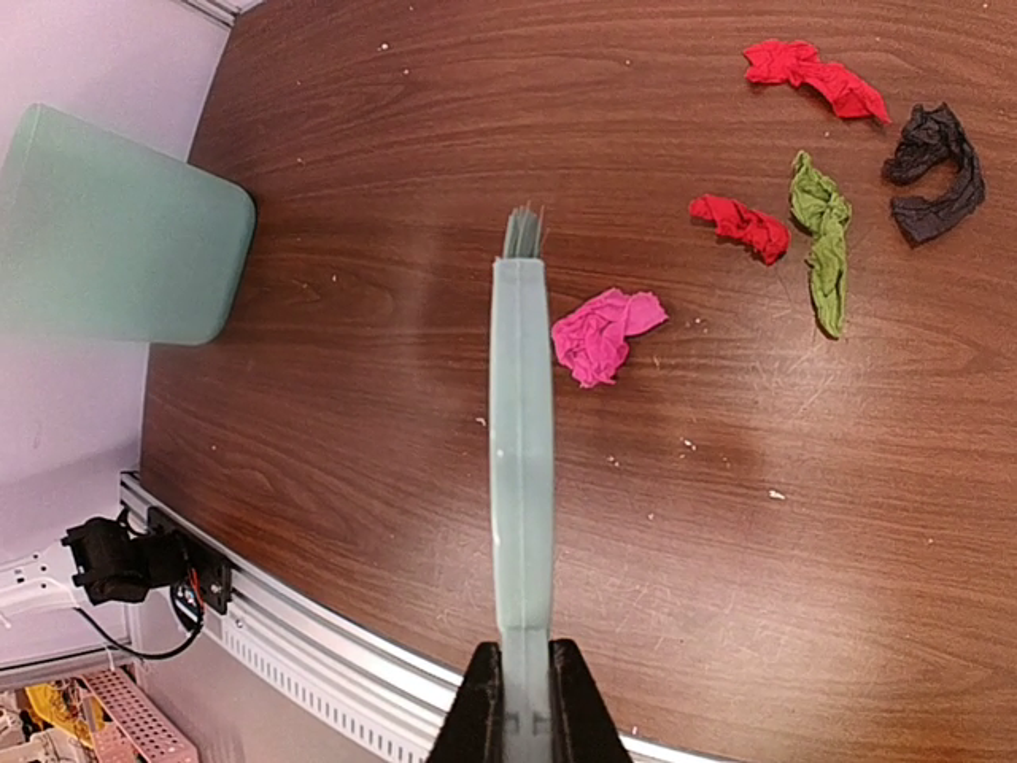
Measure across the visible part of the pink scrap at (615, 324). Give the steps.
Physical size ≈ 6.9 cm
Endpoints: (567, 367), (651, 294)
Apparent size = sqrt((651 - 567)^2 + (367 - 294)^2) = 111 px
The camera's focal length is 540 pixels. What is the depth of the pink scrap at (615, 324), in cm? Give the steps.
Distance from the camera = focal length * physical size / apparent size = 540 * 6.9 / 111 = 33.6 cm
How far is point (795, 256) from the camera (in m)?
0.28
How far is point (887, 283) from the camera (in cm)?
25.7
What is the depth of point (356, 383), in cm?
42.5
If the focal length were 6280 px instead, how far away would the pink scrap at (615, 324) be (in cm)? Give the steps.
Distance from the camera = focal length * physical size / apparent size = 6280 * 6.9 / 111 = 390.4 cm
